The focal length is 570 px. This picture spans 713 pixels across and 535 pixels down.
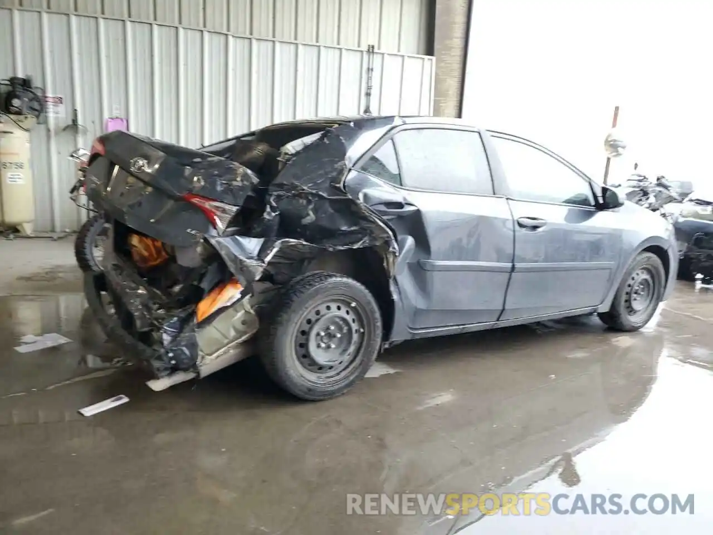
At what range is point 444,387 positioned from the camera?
3.40m

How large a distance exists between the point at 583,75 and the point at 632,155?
6.71 feet

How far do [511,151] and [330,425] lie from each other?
2134mm

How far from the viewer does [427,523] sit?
2.16m

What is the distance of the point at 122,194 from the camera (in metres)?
2.78

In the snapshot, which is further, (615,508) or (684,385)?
(684,385)

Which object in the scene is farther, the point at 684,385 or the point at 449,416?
the point at 684,385

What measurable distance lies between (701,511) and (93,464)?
8.29 feet

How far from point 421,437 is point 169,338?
4.26 feet

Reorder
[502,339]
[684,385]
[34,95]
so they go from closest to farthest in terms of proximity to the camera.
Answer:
[684,385] < [502,339] < [34,95]

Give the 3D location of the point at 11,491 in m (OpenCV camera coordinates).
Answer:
(-1.32, 0.86, 2.18)

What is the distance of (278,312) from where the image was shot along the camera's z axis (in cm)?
285

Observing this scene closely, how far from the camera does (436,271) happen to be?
3.33 meters

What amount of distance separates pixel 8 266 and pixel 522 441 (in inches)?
211

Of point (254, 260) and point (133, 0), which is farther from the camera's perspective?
point (133, 0)

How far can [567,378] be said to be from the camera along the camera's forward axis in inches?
144

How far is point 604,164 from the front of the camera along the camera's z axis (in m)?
10.8

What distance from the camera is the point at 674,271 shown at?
15.5 ft

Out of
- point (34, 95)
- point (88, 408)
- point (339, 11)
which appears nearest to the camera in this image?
point (88, 408)

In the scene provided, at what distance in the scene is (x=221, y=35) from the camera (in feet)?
25.8

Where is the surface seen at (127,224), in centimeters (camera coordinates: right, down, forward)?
(-110, -20, 272)

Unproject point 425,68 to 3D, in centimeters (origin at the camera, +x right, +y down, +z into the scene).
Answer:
(111, -318, 910)

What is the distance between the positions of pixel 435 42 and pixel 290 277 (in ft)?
23.8
